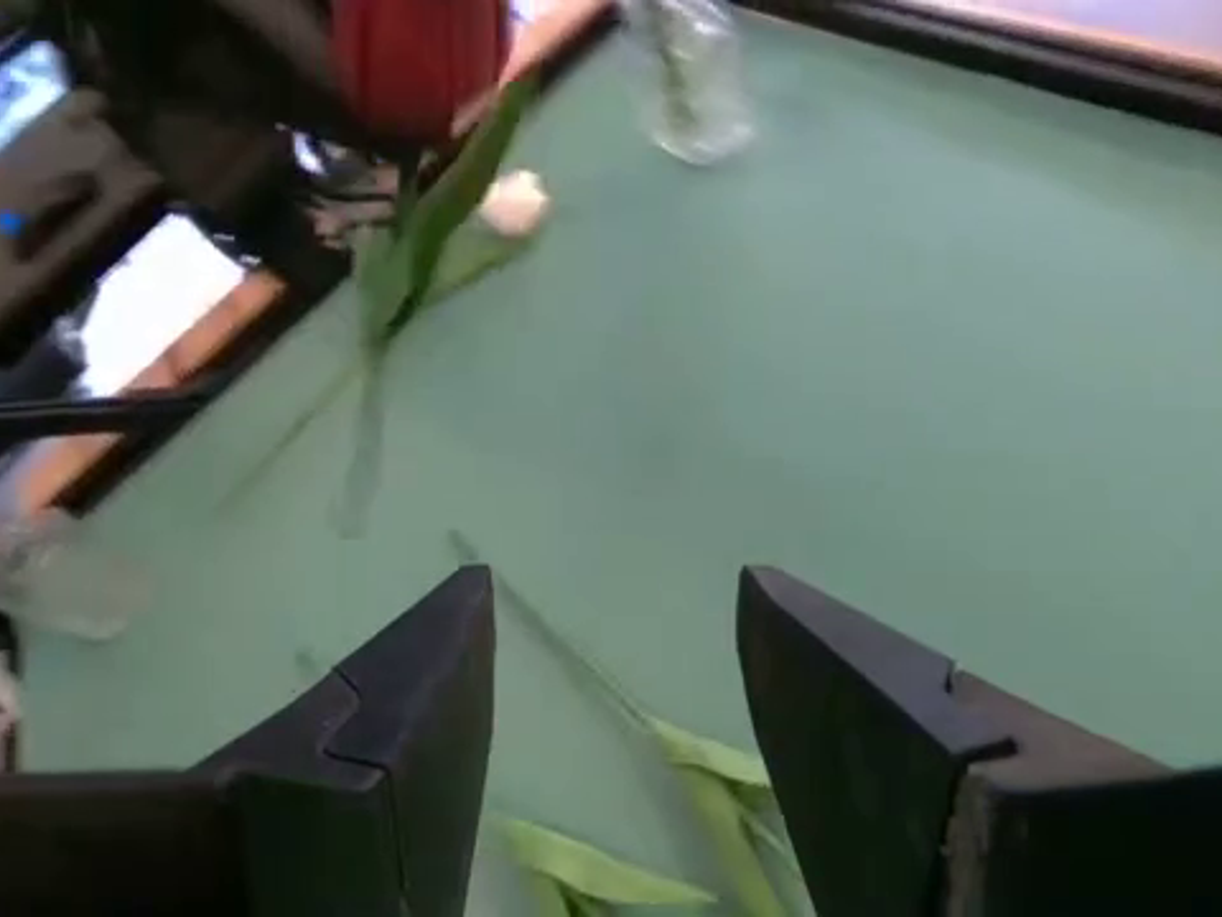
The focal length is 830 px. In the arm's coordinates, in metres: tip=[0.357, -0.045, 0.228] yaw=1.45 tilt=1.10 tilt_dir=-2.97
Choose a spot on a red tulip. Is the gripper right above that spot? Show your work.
Red tulip: pixel (418, 47)
Where the gripper would land: (943, 901)
Gap right in the picture ≈ -0.022 m
Gap up in the picture ≈ 0.108 m
Picture right, in the arm's axes = (cos(yaw), sin(yaw)) = (cos(1.45), sin(1.45)) = (0.121, 0.993)
Picture up, in the arm's axes = (-sin(yaw), cos(yaw)) = (-0.993, 0.121)
Move = gap right × picture right + gap up × picture up = -0.022 × (0.121, 0.993) + 0.108 × (-0.993, 0.121) = (-0.110, -0.009) m
New position = tip + move = (0.357, -0.045) + (-0.110, -0.009) = (0.247, -0.054) m
Length of the move = √((-0.110)² + (-0.009)²) = 0.110 m
Lined up (within 0.02 m)? 0.110 ≥ 0.02, so no
